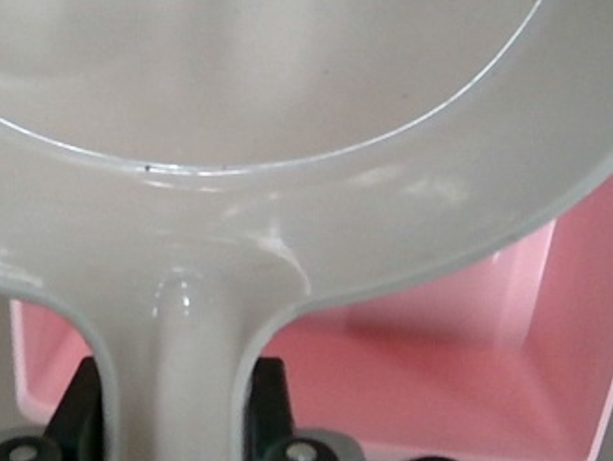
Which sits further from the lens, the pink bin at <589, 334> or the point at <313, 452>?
pink bin at <589, 334>
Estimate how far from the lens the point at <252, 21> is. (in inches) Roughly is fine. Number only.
8
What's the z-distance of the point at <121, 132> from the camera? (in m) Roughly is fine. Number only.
0.20
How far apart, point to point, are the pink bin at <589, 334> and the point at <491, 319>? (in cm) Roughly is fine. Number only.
7
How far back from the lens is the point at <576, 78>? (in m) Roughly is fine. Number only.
0.18
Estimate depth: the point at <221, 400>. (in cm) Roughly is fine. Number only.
15
